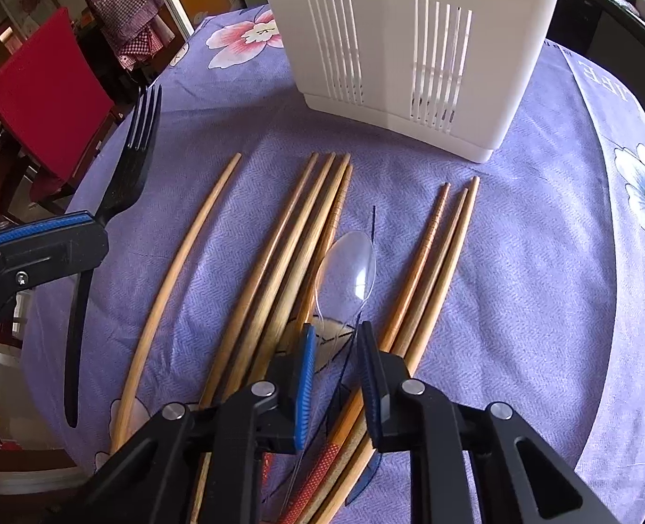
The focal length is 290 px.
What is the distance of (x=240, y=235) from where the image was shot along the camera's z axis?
0.526 feet

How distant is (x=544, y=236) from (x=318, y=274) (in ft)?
0.426

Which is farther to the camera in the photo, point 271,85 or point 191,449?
point 271,85

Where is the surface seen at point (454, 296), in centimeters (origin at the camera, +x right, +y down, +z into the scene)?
(6.4, 1.7, 13.0)

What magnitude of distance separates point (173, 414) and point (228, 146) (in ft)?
0.582

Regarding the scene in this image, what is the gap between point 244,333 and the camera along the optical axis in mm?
140

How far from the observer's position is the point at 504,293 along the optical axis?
0.123 m

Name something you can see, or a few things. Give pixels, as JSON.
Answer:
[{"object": "checked garment", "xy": [120, 9]}, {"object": "red chair", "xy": [47, 89]}]

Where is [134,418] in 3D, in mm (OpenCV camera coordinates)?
(-118, 97, 133)

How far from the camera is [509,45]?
0.233ft

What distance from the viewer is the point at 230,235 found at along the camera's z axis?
16.2 centimetres

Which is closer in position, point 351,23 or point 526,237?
point 351,23

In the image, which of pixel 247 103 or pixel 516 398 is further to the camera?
pixel 247 103

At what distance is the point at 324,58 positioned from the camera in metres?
0.132

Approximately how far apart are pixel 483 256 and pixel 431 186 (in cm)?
4.8

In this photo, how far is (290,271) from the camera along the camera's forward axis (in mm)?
146

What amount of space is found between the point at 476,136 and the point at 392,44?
0.215 ft

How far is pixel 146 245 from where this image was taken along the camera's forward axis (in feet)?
0.566
